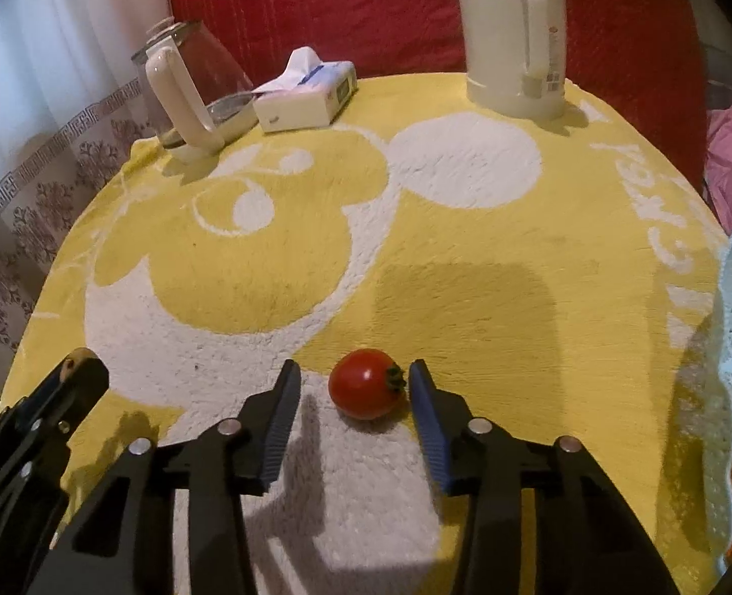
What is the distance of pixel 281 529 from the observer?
0.335 feet

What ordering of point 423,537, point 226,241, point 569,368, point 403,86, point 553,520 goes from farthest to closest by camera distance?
point 403,86
point 226,241
point 569,368
point 423,537
point 553,520

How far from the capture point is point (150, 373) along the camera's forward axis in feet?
0.526

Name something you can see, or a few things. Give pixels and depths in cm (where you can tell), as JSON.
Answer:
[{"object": "green stalk", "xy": [395, 379], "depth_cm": 11.6}, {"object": "glass kettle", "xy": [189, 96]}]

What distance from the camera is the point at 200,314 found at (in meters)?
0.182

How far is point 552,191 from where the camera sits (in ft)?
0.621

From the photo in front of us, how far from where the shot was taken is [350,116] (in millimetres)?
319

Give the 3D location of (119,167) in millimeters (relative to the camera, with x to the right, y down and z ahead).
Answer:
(-606, -320, 533)

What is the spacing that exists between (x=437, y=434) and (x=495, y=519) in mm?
35

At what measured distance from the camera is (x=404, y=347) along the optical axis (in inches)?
5.75

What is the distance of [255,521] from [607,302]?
209 millimetres

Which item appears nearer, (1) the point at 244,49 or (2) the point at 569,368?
(2) the point at 569,368

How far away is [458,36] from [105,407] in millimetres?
942

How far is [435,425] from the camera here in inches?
3.33

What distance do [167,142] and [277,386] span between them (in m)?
0.405

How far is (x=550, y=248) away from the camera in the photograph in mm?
163

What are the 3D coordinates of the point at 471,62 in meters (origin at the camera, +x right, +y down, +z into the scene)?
(0.126, -0.269, 0.265)

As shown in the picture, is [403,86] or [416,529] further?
[403,86]
